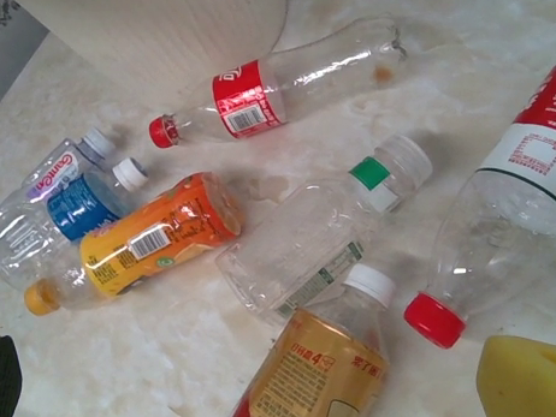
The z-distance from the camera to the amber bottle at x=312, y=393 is 10.4 inches.
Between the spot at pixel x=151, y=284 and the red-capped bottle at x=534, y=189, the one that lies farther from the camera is the spot at pixel x=151, y=284.
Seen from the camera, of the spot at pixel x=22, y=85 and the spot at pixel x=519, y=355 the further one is the spot at pixel x=22, y=85.
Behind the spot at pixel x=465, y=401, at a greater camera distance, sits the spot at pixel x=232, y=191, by 5.4 inches.
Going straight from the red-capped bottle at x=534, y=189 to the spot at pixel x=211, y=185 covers 8.7 inches.
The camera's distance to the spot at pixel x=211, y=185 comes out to 14.8 inches.
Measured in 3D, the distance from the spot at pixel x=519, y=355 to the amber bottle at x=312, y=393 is 7.7 inches.
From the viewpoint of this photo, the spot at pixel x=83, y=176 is 16.9 inches away.
